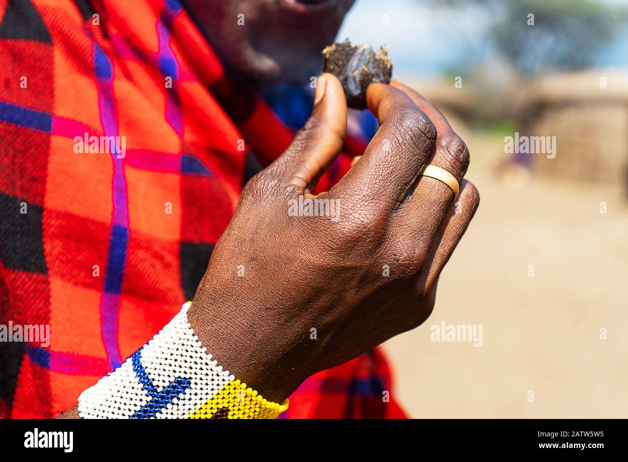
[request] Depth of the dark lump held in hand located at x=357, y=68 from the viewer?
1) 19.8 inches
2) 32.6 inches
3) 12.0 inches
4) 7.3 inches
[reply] 1
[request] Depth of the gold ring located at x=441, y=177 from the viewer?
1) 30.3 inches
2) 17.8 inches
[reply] 2
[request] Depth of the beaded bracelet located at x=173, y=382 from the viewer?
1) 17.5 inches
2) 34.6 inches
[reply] 1
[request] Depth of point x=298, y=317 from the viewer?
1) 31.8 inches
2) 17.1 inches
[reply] 2
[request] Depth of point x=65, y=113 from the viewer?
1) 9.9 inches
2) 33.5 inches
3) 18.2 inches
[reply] 3
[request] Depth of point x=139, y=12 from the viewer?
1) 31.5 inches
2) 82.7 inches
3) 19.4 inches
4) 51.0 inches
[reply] 3
